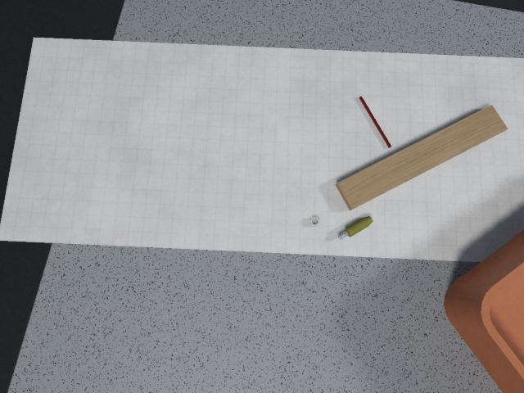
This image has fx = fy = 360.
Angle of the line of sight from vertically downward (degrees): 11
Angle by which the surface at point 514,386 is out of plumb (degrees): 0
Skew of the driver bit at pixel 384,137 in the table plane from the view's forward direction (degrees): 28
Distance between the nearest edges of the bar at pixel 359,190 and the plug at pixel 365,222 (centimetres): 1.3
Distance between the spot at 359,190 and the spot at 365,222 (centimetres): 3.6
